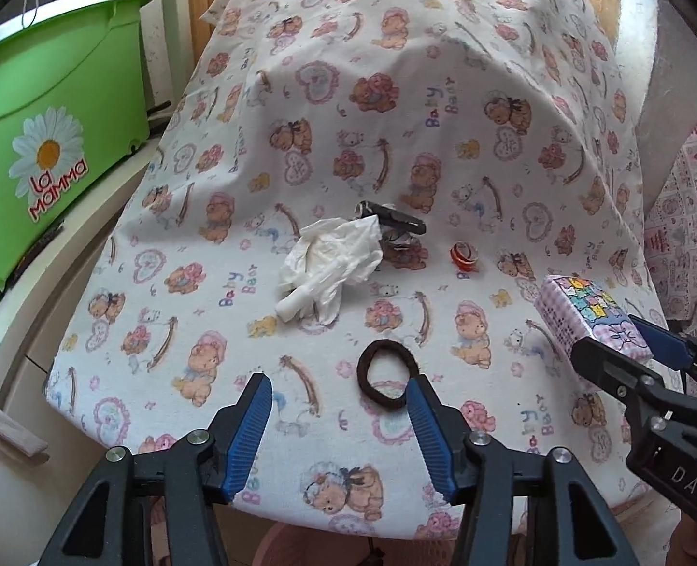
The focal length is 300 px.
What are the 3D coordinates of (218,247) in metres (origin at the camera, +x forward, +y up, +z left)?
(0.216, 0.029, 0.102)

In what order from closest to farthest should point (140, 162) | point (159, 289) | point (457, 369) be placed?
1. point (457, 369)
2. point (159, 289)
3. point (140, 162)

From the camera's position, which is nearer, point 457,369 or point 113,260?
point 457,369

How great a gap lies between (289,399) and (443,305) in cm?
11.4

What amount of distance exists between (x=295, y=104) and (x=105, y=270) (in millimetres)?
204

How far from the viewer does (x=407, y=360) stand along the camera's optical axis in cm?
15.6

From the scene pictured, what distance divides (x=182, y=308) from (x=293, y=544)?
367mm

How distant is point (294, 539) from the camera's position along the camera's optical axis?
0.285 m

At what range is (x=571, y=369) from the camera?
157 millimetres

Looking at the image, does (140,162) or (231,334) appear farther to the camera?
(140,162)

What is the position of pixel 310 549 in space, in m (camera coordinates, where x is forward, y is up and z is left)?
(0.349, -0.452, 0.060)

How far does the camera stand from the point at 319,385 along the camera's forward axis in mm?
150

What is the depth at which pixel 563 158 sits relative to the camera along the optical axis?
17.6 cm

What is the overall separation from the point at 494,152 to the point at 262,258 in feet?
0.631

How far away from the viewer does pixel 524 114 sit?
16.3 cm

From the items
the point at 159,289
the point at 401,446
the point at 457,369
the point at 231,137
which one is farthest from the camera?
the point at 231,137

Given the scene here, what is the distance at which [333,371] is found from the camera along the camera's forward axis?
156 mm

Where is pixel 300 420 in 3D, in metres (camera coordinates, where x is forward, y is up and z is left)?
(0.136, -0.069, 0.024)

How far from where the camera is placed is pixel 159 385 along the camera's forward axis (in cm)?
14.0

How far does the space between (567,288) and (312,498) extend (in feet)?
0.557

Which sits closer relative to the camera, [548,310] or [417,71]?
[548,310]

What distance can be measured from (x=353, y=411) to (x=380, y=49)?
234mm

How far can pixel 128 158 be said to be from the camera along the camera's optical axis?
322 mm
